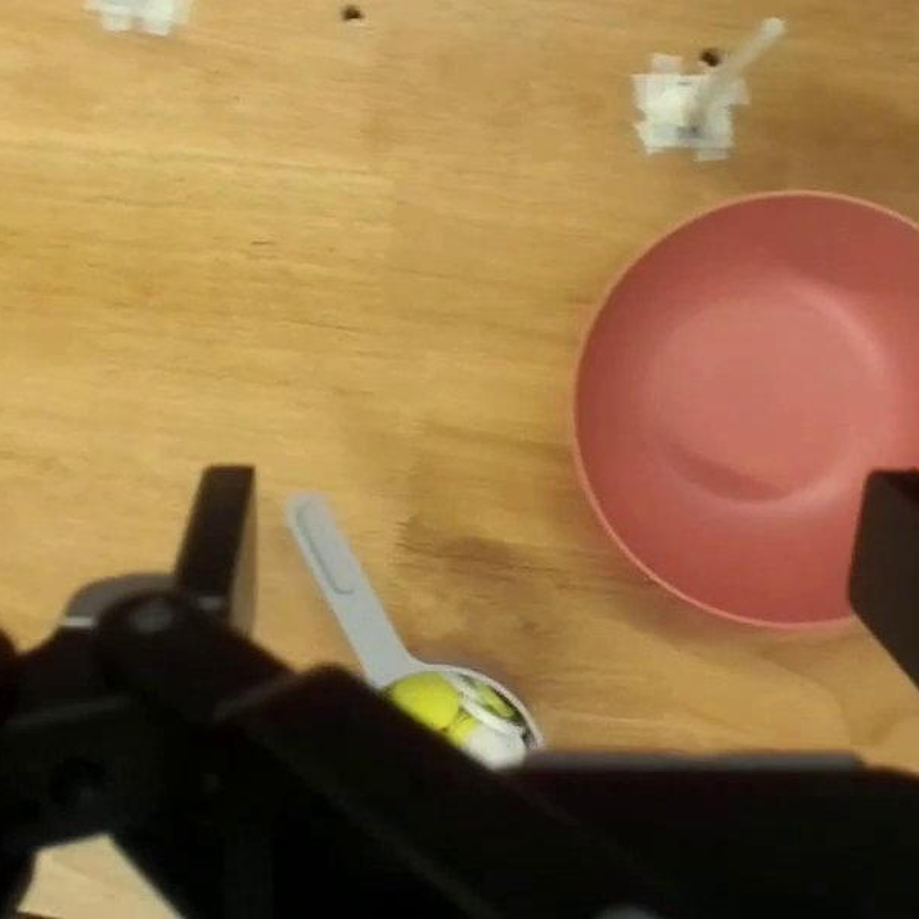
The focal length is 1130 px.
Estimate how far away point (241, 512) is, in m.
0.139
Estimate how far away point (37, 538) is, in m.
0.533
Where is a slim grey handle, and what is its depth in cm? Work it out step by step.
Pixel: (305, 510)
Endpoints: (291, 498), (399, 679)
Apparent span = sqrt((399 - 291)**2 + (679 - 498)**2) = 211 px
Physical span ~ 8.6 cm
Distance = focal length * physical span / apparent span = 1130 * 8.6 / 211 = 46.1 cm
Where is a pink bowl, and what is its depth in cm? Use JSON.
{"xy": [795, 354], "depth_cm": 49.2}
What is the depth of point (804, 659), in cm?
50.3
